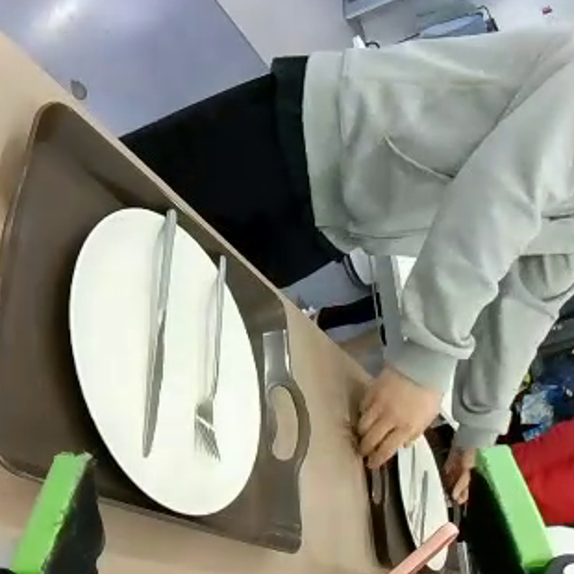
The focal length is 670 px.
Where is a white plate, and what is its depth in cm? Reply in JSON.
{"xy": [113, 299], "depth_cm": 49.8}
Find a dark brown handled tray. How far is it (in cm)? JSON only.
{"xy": [80, 178], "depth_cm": 52.7}
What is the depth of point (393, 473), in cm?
100.9
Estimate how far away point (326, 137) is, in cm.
90.3
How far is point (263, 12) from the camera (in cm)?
367.2
